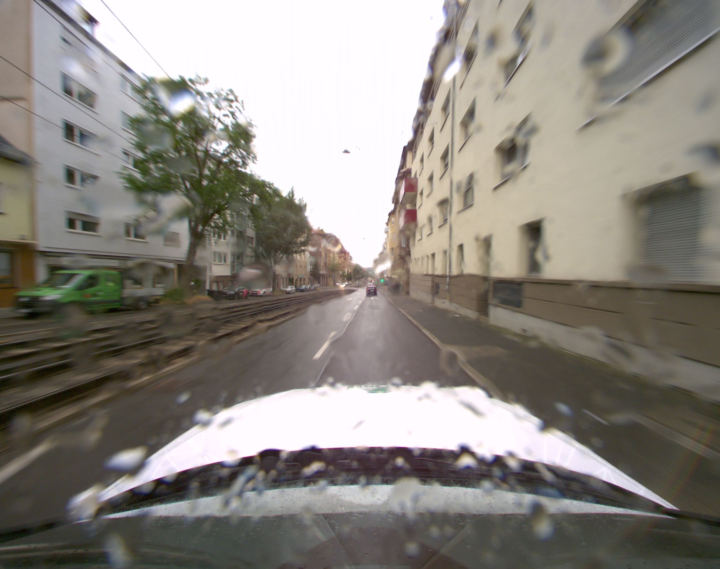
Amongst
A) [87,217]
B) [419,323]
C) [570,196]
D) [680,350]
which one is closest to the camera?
[680,350]

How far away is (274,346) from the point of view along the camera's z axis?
6717mm

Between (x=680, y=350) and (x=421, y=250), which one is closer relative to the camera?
(x=680, y=350)

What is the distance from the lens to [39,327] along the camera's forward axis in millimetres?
9459

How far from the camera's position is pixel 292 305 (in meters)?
20.7

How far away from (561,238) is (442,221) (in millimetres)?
11353

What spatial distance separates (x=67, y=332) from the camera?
8.59m

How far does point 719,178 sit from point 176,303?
79.7 feet

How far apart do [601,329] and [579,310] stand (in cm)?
62

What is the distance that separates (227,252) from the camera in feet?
114

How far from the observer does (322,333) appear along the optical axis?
8569mm

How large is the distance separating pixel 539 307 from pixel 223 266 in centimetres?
3508

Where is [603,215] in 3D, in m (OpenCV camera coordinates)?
(4.15, -1.16, 4.70)

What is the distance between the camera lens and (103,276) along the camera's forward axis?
552 inches

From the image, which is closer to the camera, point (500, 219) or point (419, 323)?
point (500, 219)

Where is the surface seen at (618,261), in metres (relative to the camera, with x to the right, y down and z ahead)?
(4.16, -0.35, 4.43)

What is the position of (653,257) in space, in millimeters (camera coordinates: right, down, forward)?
(4384, -374, 4098)

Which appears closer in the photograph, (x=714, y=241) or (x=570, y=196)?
(x=714, y=241)

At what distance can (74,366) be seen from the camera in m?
5.20

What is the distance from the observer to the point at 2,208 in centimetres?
1372

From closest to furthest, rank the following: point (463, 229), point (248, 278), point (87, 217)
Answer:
point (463, 229)
point (87, 217)
point (248, 278)

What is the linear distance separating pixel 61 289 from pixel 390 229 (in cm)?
5243

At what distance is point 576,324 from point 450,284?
28.7ft
